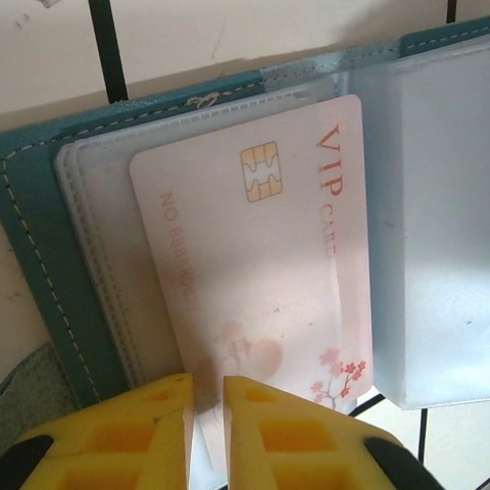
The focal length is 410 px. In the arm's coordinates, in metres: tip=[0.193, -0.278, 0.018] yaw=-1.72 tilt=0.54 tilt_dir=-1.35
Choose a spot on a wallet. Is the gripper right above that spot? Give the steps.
Wallet: at (443, 92)
Spot straight below the gripper: (206, 392)
Gap right in the picture ≈ 0.054 m
Gap up in the picture ≈ 0.068 m
Picture right, in the arm's axes = (cos(yaw), sin(yaw)) = (cos(-1.72), sin(-1.72)) = (-0.149, -0.989)
Picture up, in the arm's axes = (-sin(yaw), cos(yaw)) = (0.989, -0.149)
Move = gap right × picture right + gap up × picture up = 0.054 × (-0.149, -0.989) + 0.068 × (0.989, -0.149) = (0.059, -0.064) m
New position = tip + move = (0.193, -0.278) + (0.059, -0.064) = (0.252, -0.342) m
Length of the move = √(0.059² + (-0.064)²) = 0.087 m
Lined up (within 0.02 m)? 0.087 ≥ 0.02, so no
